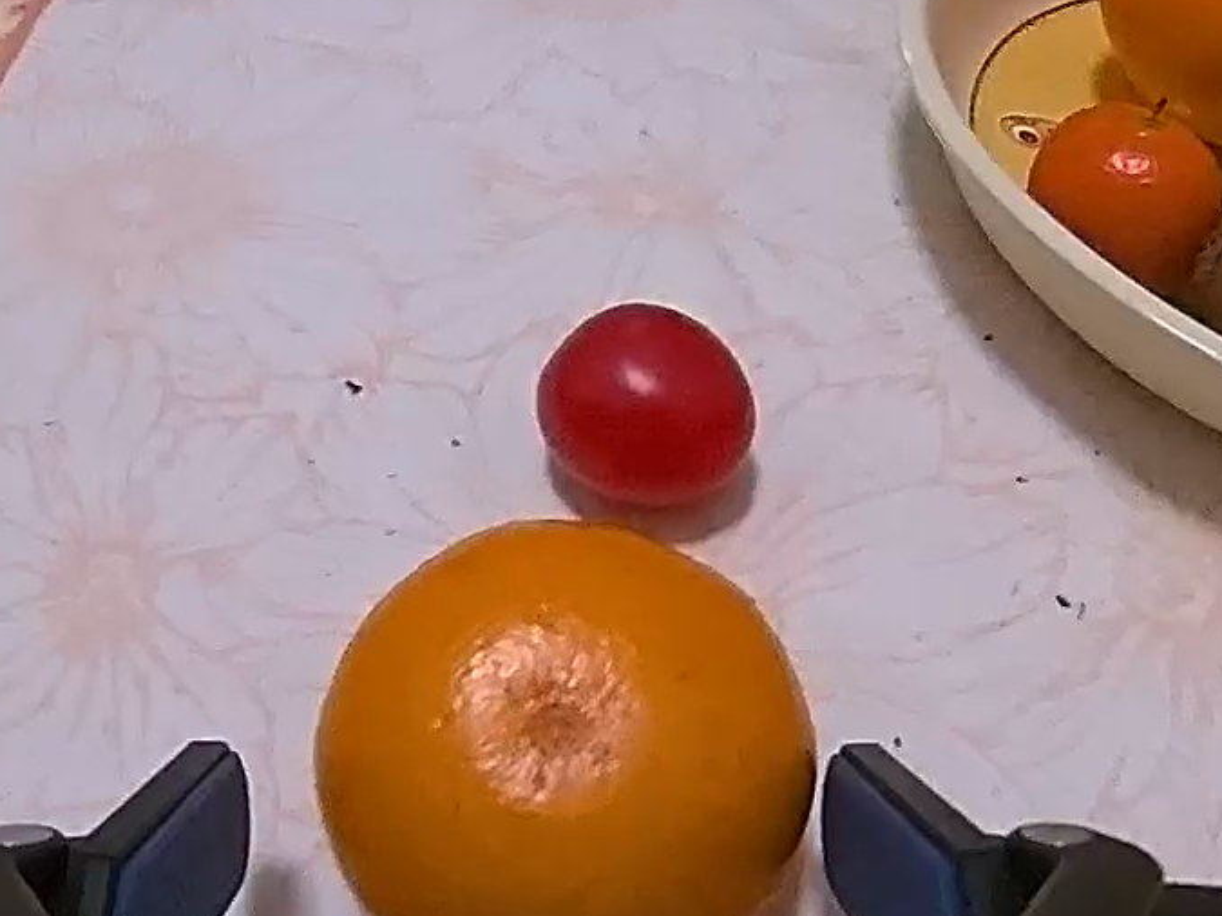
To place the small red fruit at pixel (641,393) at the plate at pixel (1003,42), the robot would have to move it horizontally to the right in the image.
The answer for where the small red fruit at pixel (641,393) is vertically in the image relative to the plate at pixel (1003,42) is down.
